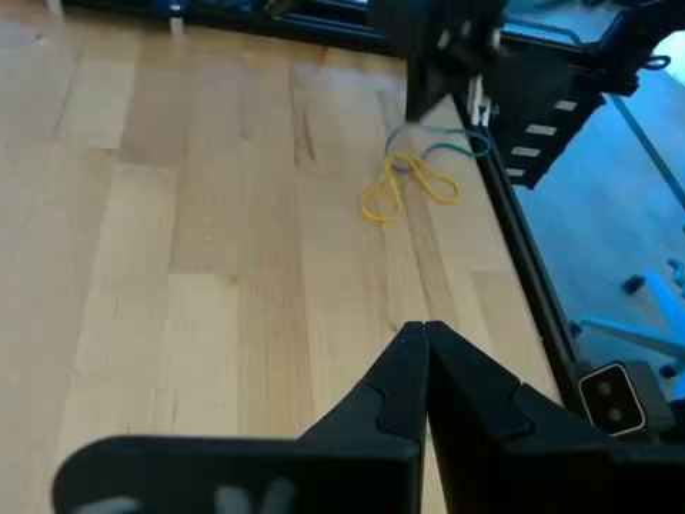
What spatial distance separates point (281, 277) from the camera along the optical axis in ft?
1.122

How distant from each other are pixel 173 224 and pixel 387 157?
0.205 m

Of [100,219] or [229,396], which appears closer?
[229,396]

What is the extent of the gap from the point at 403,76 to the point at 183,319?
1.227 feet

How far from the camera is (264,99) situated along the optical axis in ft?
1.476

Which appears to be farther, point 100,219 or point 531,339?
point 531,339

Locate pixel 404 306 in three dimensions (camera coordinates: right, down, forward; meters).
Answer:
(0.048, 0.038, 0.351)

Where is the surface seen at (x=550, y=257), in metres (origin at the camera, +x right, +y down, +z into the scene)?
(0.702, 0.003, 1.523)

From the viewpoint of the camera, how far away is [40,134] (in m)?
0.367

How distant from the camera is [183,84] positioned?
43.6 cm

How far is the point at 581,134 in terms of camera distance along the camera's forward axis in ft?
6.648

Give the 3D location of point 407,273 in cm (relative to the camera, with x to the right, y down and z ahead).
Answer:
(5.2, 1.3, 37.0)

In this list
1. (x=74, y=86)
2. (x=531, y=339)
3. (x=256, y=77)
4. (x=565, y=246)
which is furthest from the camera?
(x=565, y=246)

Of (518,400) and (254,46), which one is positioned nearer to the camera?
(518,400)

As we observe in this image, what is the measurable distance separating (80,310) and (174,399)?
0.276ft

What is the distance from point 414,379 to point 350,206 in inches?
12.93

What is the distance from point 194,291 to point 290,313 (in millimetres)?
66

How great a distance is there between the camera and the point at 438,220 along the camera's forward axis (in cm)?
41.0

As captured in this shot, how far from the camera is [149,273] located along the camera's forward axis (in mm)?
322

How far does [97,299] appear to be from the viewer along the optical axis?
0.303 metres

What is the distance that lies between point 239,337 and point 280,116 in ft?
0.748

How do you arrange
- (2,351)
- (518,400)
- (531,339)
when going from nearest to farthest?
(518,400), (2,351), (531,339)

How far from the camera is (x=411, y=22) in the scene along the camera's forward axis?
0.945 ft
